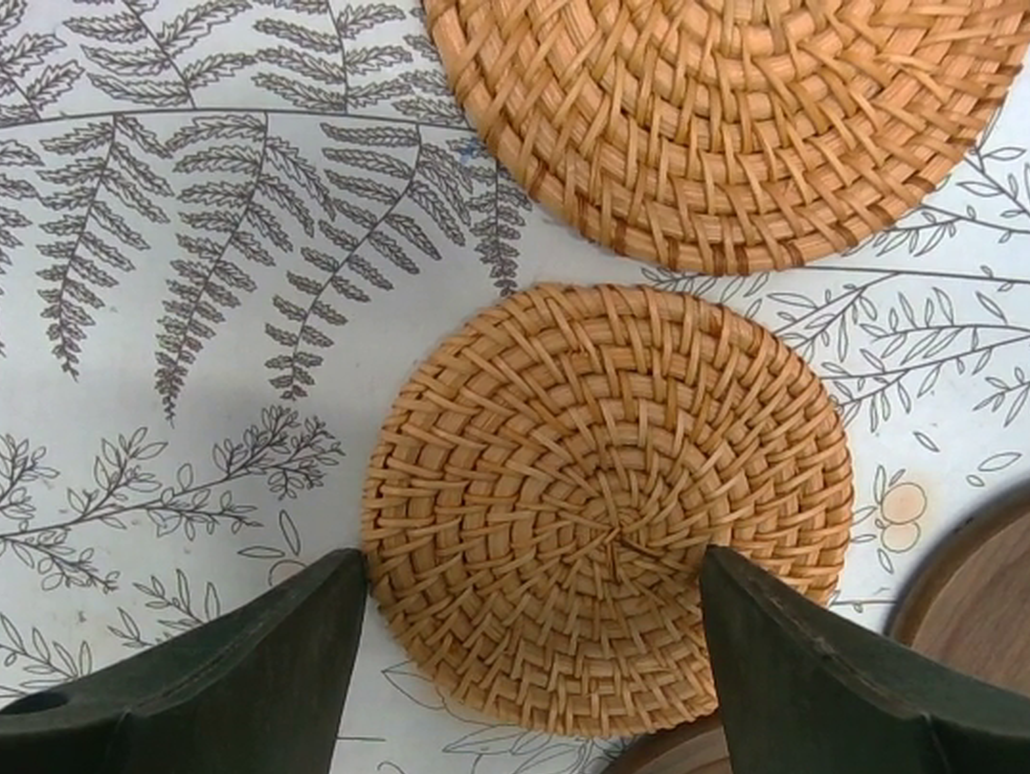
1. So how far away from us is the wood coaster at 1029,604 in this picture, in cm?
16.5
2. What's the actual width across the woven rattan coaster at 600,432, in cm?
9.6
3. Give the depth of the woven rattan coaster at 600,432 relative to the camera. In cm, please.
14.3
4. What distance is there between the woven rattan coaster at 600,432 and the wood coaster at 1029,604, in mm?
106
